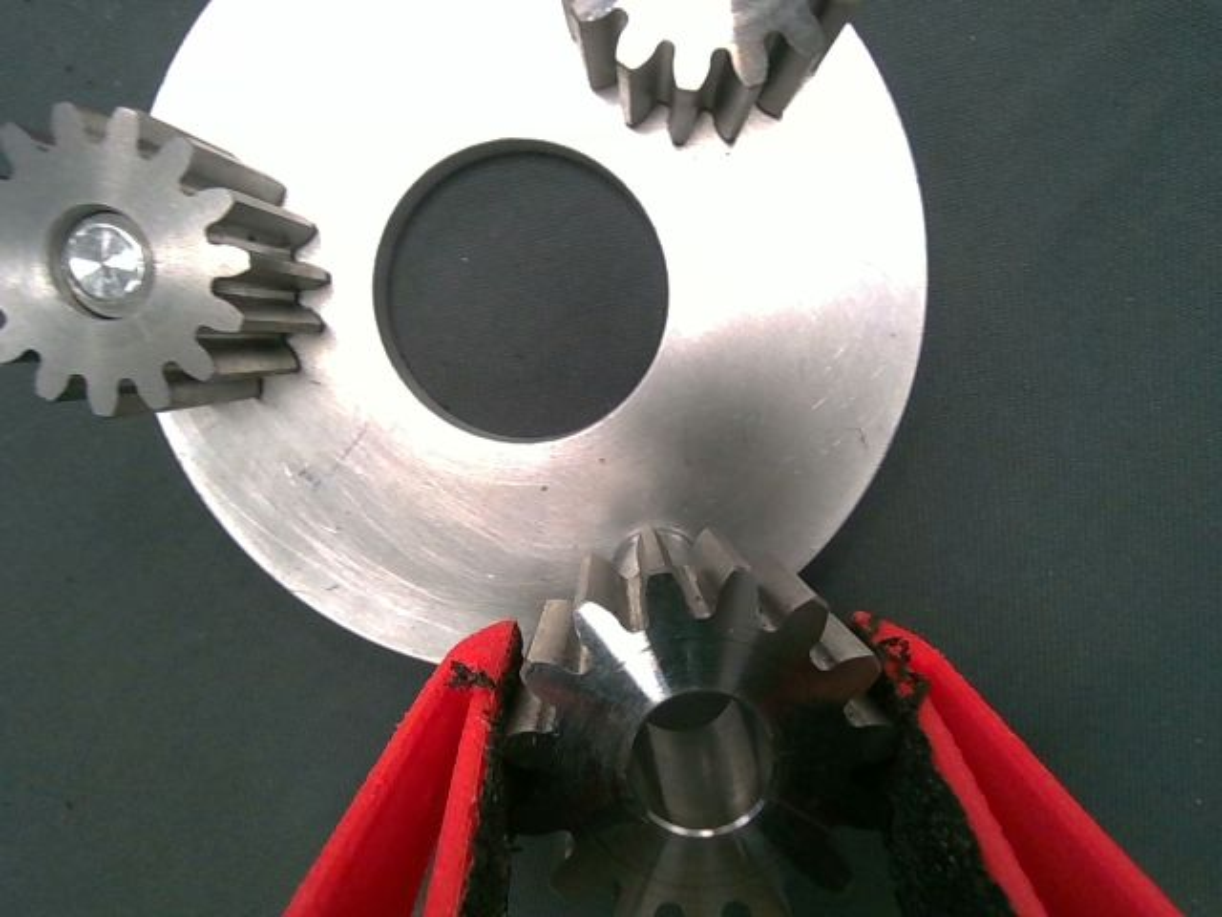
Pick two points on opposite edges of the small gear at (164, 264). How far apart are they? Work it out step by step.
Real span: about 4.0 cm
Edges: (164, 123), (164, 409)
Span in pixels = 409 - 123 = 286 px
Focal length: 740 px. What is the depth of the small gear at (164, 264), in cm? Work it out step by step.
Depth = focal length * real span / span in pixels = 740 * 4.0 / 286 = 10.3 cm
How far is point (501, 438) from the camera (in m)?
0.131
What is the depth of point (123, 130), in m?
0.096
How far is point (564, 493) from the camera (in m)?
0.129
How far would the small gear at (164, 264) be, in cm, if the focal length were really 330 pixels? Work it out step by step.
Depth = focal length * real span / span in pixels = 330 * 4.0 / 286 = 4.6 cm
